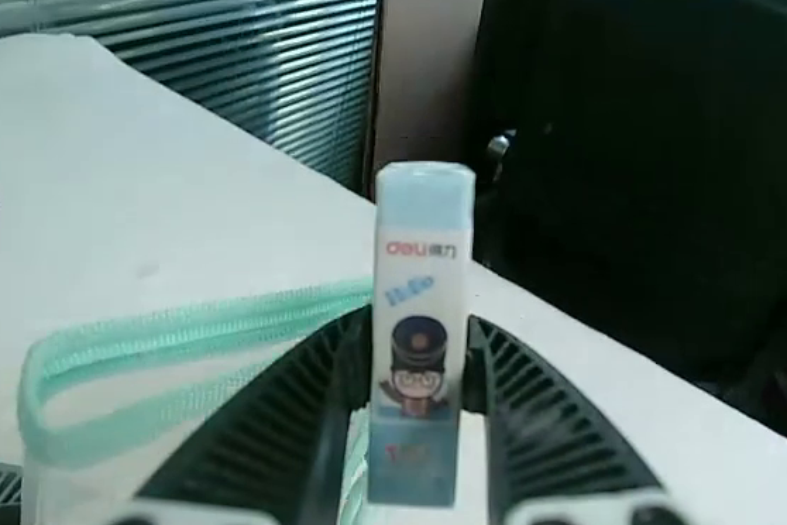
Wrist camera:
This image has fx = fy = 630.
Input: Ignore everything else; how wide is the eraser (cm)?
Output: 1.8 cm
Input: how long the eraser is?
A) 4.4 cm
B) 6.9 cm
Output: B
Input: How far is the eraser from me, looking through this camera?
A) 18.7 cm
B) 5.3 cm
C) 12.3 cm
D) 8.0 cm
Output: C
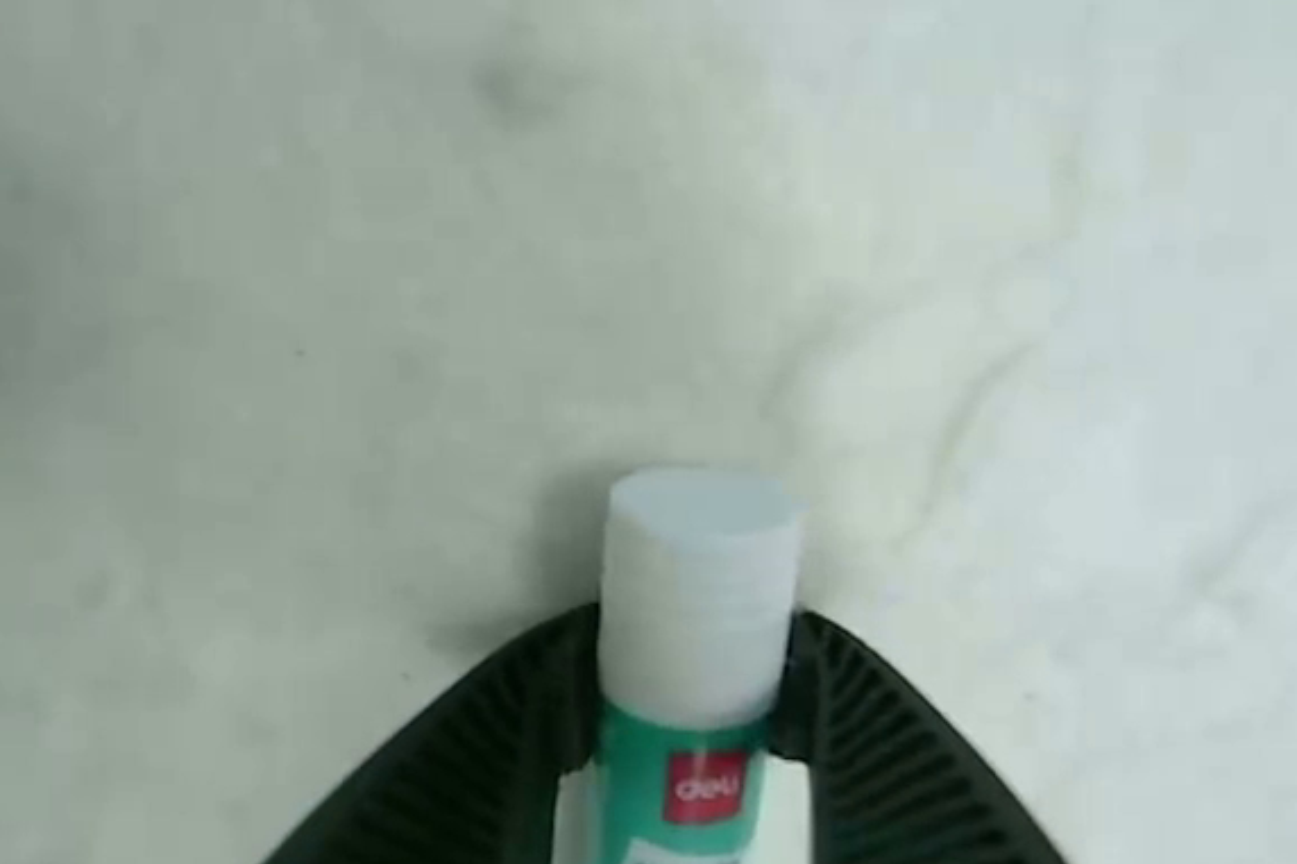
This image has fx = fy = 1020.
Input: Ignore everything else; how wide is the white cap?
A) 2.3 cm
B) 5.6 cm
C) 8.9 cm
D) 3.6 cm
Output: A
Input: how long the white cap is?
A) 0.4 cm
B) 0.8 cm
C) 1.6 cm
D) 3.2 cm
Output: D
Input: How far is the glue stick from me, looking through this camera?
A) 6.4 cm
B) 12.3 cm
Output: B
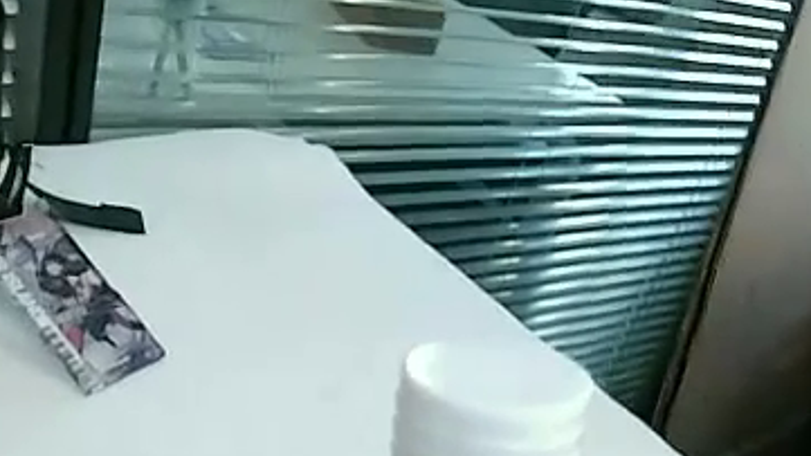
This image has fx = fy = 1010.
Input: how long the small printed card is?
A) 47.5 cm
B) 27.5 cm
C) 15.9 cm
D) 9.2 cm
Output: D
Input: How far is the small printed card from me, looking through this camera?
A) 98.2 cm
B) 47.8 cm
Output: B
